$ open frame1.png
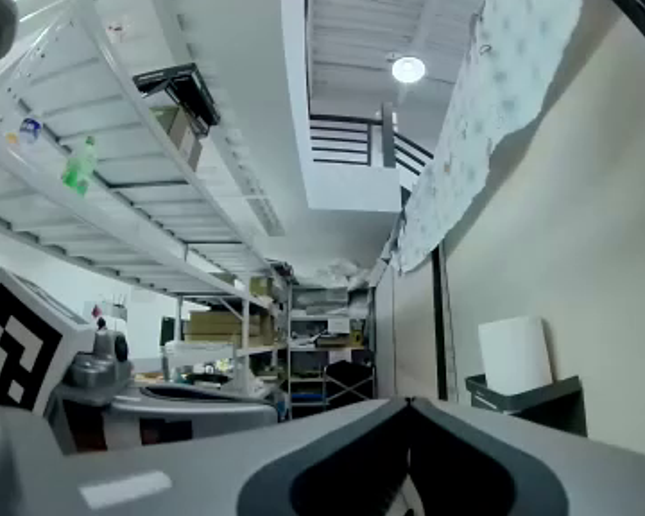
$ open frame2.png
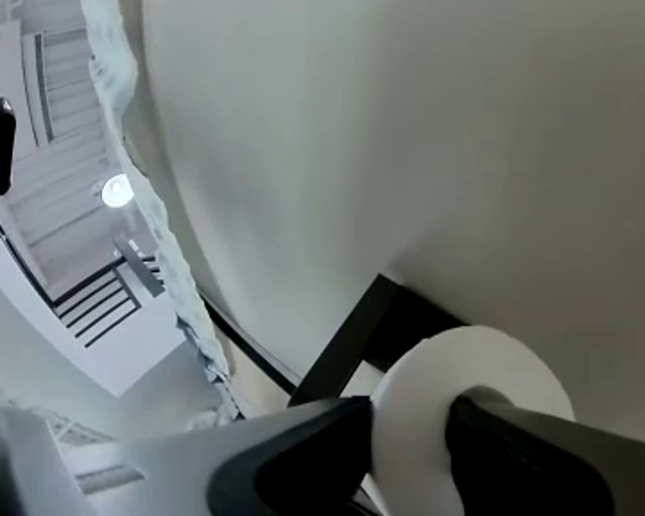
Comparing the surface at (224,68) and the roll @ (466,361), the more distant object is the surface at (224,68).
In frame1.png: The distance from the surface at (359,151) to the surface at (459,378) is 10.2 ft.
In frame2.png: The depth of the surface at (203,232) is 1.5 ft.
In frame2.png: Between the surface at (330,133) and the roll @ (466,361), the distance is 0.4 ft.
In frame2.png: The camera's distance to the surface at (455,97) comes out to 0.3 ft.
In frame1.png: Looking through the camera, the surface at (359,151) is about 10.9 ft away.
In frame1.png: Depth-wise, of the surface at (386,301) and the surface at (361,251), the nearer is the surface at (386,301).
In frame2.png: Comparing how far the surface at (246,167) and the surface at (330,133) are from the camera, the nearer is the surface at (330,133).
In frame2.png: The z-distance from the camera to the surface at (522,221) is 0.3 ft.
